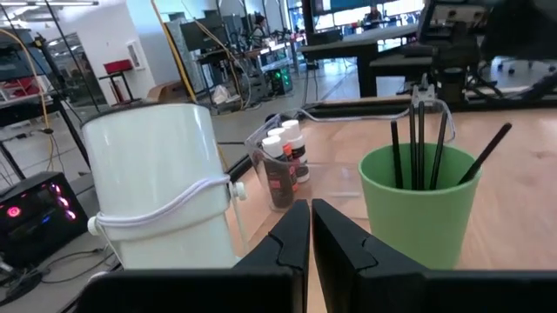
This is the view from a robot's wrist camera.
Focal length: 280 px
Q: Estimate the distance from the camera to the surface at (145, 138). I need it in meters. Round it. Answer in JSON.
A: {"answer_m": 0.2}
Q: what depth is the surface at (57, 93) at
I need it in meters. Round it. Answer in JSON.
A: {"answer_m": 2.1}
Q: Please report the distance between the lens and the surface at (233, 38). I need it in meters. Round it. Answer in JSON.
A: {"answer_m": 4.5}
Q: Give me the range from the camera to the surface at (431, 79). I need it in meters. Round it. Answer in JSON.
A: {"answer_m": 0.8}
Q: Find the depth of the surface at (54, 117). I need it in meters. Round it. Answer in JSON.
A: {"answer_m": 2.2}
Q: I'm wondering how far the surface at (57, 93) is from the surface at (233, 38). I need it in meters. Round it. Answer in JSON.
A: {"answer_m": 2.9}
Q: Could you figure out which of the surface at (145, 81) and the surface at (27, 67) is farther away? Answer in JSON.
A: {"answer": "surface at (145, 81)"}
